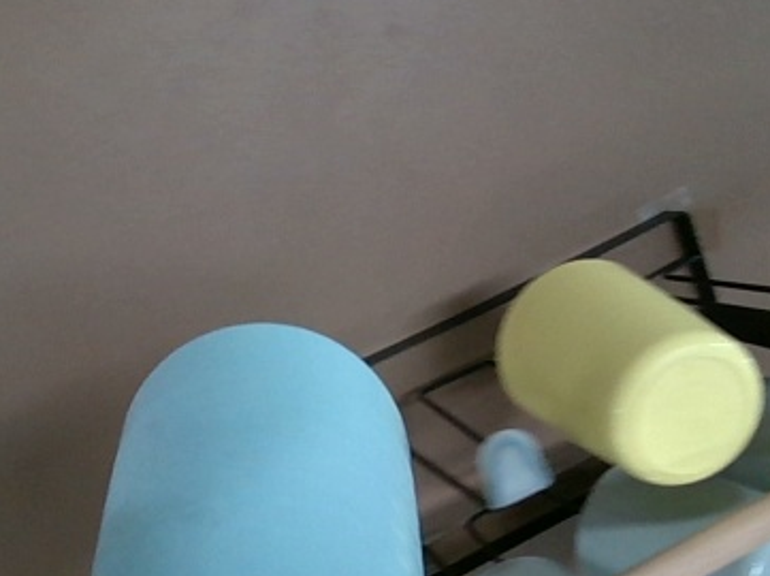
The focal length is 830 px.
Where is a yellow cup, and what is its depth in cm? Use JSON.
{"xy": [615, 363], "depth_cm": 28.8}
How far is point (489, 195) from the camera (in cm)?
42.4
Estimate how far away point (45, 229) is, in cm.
38.0
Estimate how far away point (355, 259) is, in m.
0.415
